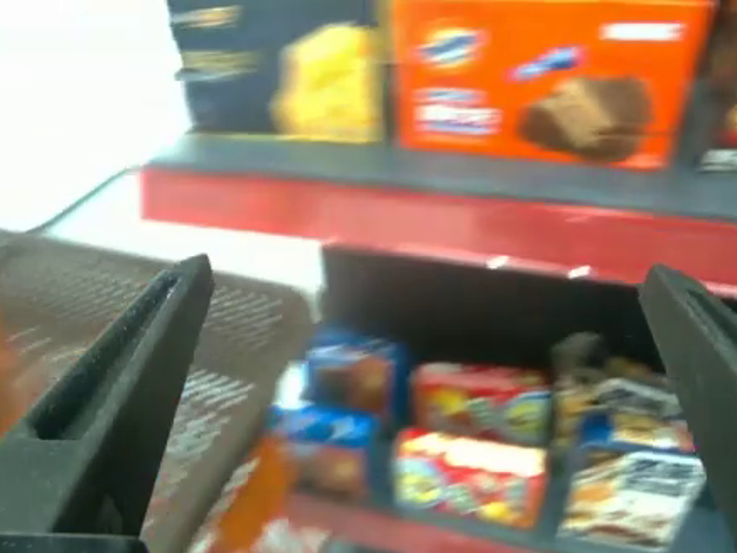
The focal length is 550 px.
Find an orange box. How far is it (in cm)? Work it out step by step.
Location: (545, 81)
Endpoints: (398, 85), (688, 85)
Apparent size = 688 - 398 = 290 px
Physical size ≈ 17.7 cm
Distance = focal length × physical size / apparent size = 550 × 17.7 / 290 = 33.6 cm
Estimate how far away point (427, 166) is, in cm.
36.3
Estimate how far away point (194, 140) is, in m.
0.401
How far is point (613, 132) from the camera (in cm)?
34.8
